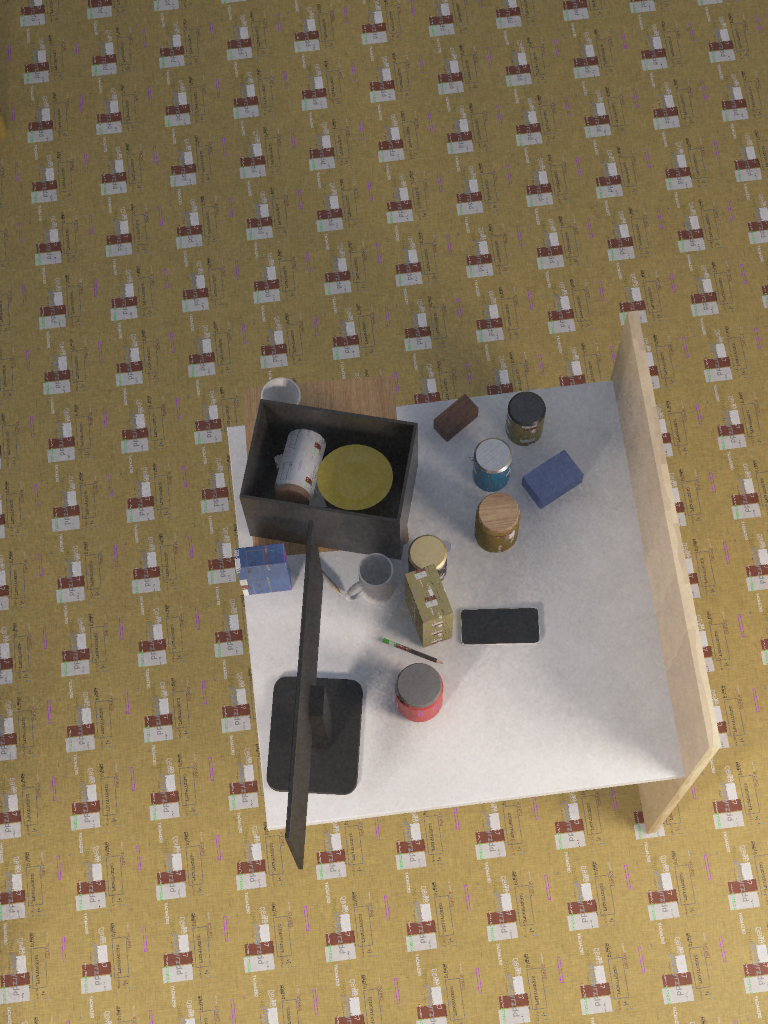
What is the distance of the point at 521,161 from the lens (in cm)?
442.2

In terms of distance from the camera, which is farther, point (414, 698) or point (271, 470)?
point (271, 470)

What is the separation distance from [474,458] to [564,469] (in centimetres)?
18.8

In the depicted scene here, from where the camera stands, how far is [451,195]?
4394mm

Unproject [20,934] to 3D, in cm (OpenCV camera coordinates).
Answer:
(-78.4, 91.1, 380.6)

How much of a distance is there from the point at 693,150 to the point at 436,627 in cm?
174.3

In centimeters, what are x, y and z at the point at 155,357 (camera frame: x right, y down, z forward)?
(-55.2, -37.3, 426.0)

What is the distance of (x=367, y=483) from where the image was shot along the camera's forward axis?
10.996 feet

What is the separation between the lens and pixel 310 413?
332.8 centimetres

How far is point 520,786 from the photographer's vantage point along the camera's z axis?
3284 millimetres

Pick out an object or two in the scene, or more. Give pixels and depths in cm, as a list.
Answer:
- jar (299, 466): 332.6 cm

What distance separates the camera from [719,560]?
159.81 inches

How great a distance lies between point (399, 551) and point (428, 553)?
8.4cm

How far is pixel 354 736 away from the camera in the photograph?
3.31 meters

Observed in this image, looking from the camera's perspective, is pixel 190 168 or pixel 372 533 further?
pixel 190 168

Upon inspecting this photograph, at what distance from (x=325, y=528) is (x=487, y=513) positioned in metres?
0.31

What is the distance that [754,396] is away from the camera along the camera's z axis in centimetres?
419.5

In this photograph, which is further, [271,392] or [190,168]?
[190,168]
